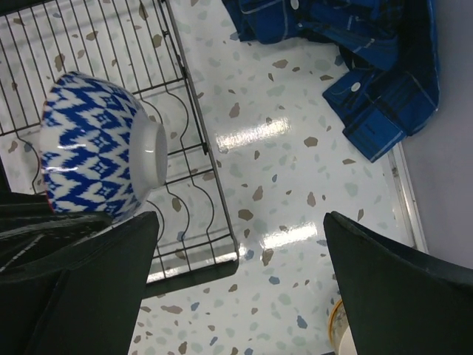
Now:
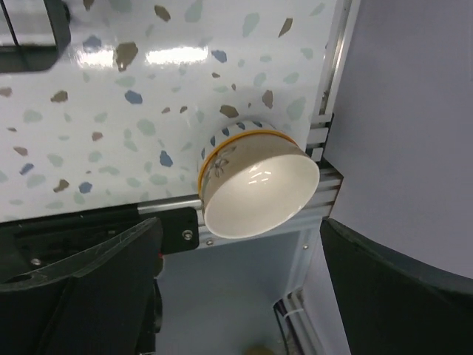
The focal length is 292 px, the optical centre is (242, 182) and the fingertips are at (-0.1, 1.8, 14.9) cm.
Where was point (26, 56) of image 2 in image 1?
[218, 269]
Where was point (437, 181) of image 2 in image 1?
out of view
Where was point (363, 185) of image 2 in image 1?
out of view
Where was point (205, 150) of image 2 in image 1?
[329, 309]
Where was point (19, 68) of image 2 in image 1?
[215, 276]
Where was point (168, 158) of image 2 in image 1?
[303, 321]
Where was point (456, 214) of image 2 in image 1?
out of view
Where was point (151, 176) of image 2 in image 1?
[293, 338]
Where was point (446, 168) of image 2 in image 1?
out of view
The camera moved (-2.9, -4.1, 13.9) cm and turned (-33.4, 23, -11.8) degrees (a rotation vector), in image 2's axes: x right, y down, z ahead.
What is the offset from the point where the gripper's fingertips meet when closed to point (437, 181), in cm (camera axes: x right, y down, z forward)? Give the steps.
Match in image 1: out of view, so can't triangulate
Depth ≈ 25.6 cm
Right of the camera ≈ 17.3 cm
Down from the camera ≈ 0.0 cm
Offset = (right, down, depth) − fingertips = (17.3, 0.0, 25.6) − (-0.1, 1.8, 14.9) = (17.4, -1.8, 10.7) cm
Is that point where the fingertips would close? no
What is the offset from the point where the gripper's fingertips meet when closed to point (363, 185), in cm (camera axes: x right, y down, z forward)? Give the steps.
Match in image 1: out of view, so can't triangulate
Depth ≈ 35.2 cm
Right of the camera ≈ 14.8 cm
Down from the camera ≈ 0.4 cm
Offset = (right, down, depth) − fingertips = (14.8, 0.4, 35.2) − (-0.1, 1.8, 14.9) = (14.9, -1.4, 20.3) cm
Is that point where the fingertips would close? no
